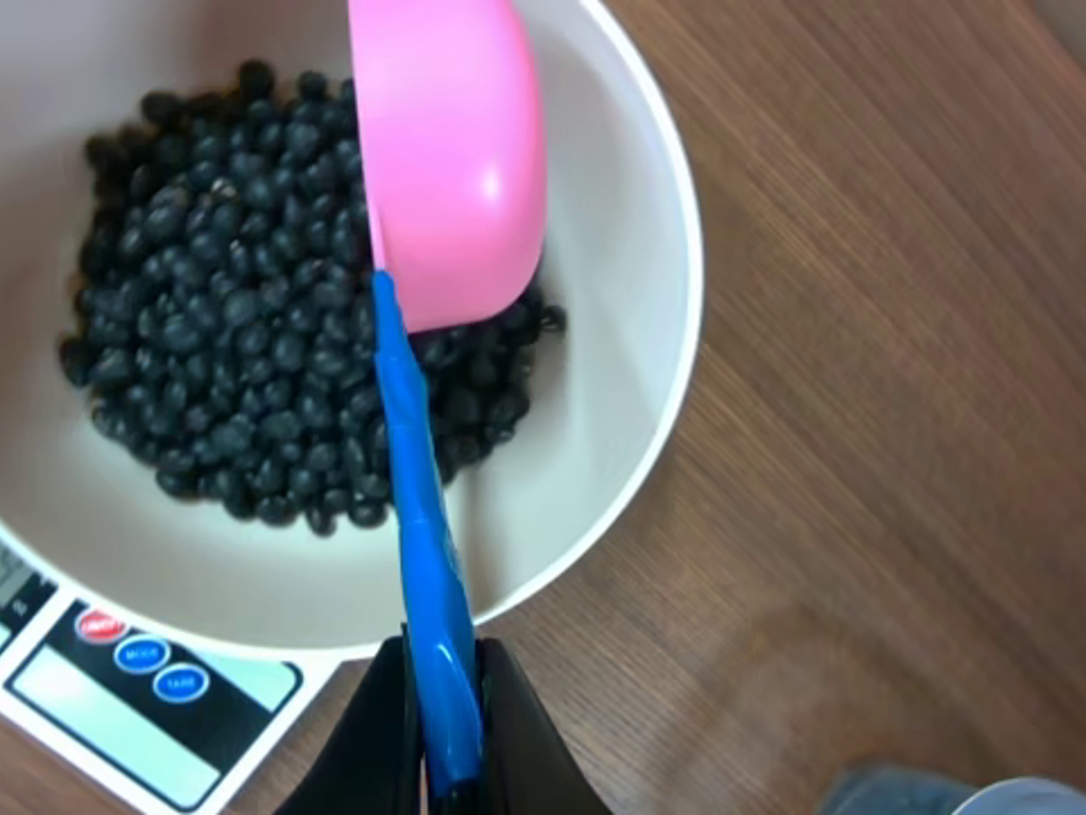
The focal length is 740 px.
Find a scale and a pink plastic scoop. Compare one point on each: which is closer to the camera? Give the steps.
Scale: pixel (164, 714), depth ≈ 21.5 cm
Pink plastic scoop: pixel (449, 103), depth ≈ 12.1 cm
Comparison: 12.1 < 21.5
Closer: pink plastic scoop
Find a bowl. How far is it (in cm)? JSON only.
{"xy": [21, 75], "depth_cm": 15.6}
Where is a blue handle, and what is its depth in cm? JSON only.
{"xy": [440, 619], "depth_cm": 7.9}
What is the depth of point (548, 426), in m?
0.20
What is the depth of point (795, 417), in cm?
29.1
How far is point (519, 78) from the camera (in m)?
0.12
